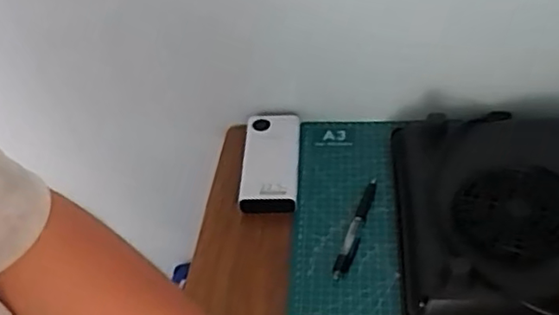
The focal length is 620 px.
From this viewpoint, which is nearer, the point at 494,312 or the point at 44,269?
the point at 44,269

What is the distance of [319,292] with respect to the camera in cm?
64.9

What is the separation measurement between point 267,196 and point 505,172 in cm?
26.6

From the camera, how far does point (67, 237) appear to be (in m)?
0.333

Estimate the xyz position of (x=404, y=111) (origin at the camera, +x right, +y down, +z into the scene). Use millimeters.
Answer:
(162, -58, 815)

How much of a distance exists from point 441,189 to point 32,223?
51.5 centimetres

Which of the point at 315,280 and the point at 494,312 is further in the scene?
the point at 315,280

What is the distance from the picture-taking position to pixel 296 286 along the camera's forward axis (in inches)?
25.92

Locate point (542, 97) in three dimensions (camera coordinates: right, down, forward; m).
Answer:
(0.321, -0.072, 0.776)

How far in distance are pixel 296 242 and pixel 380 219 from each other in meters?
0.100

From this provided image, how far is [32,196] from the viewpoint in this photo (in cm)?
31.6

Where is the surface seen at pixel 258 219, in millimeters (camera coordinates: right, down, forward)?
(-25, 76, 755)

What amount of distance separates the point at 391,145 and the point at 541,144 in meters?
0.169

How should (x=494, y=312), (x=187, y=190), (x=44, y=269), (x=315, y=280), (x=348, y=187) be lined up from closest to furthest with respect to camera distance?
(x=44, y=269) → (x=494, y=312) → (x=315, y=280) → (x=348, y=187) → (x=187, y=190)

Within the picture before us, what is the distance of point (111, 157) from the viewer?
985 millimetres

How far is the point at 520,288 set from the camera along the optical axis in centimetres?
59.2

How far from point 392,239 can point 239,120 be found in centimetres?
27.4

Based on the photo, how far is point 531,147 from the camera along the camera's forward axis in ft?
2.297

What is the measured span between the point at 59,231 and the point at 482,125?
543mm

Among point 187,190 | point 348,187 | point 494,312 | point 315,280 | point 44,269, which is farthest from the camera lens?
point 187,190

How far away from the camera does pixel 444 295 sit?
58.8 cm

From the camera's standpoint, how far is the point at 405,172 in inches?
29.33
